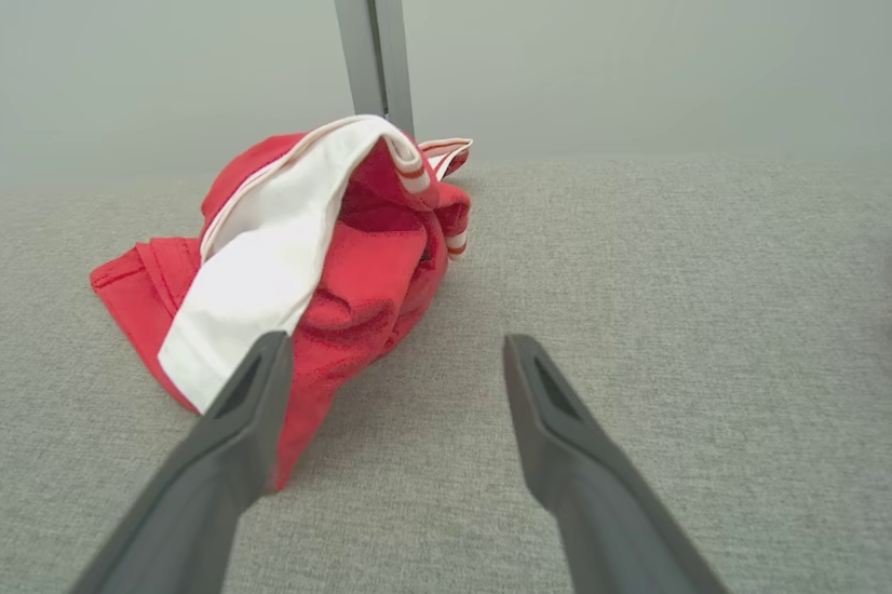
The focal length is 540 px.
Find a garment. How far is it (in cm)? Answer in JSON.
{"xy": [322, 251], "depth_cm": 17.4}
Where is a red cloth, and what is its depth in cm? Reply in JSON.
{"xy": [400, 224], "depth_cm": 19.2}
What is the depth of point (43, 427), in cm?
23.3
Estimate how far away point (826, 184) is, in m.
0.308
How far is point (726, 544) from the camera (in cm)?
15.6
